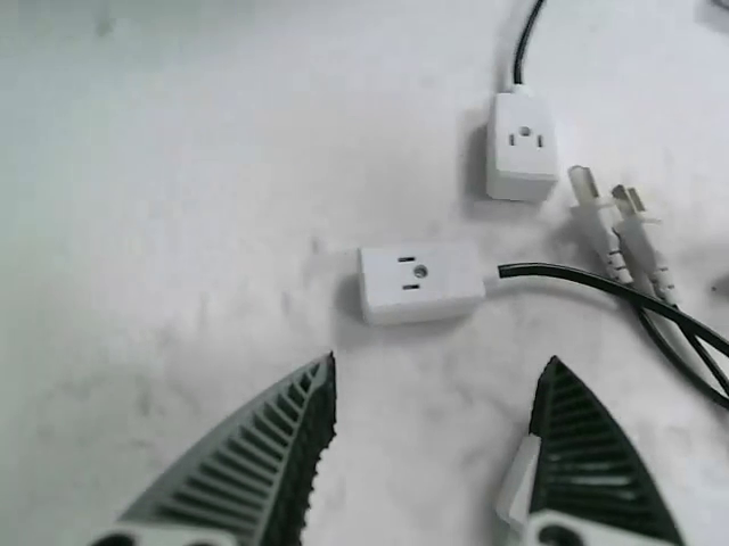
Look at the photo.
How far from the camera would you say the white socket at pixel (x=419, y=282) is (cm)?
=> 20.4 centimetres
Pixel (x=654, y=446) — depth (cm)?
=> 19.7 centimetres
For this image, is pixel (x=665, y=360) less than 10 centimetres away from the camera? Write 1 for yes and 0 for no.
=> 0
Between pixel (x=213, y=471) and the white socket at pixel (x=419, y=282), what's the distance (cm)?
=> 12.8 centimetres
Depth to pixel (x=213, y=471), please. Give it in cm.
=> 9.0 centimetres
Find the depth of pixel (x=22, y=340). Give it in cm.
=> 22.2 centimetres
How far from the camera would you say pixel (x=374, y=380) is (cm)?
=> 21.0 centimetres
